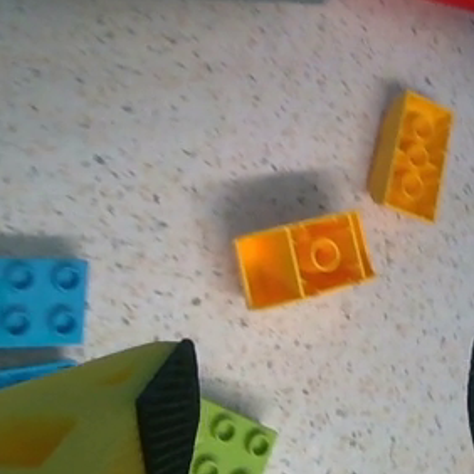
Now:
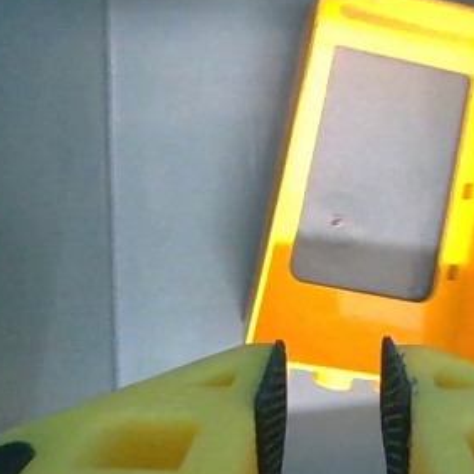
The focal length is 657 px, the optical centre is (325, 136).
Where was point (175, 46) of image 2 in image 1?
out of view
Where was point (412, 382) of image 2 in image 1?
on the gripper
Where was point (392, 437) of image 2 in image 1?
on the gripper
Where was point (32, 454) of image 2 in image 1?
on the gripper
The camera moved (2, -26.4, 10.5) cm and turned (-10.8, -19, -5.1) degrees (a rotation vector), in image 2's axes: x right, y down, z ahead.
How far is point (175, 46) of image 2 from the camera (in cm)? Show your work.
In image 1: out of view, so can't triangulate
Depth ≈ 18.5 cm
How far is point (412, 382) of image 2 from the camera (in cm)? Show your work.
In image 1: it moves with the camera, so can't triangulate
Depth ≈ 7.5 cm
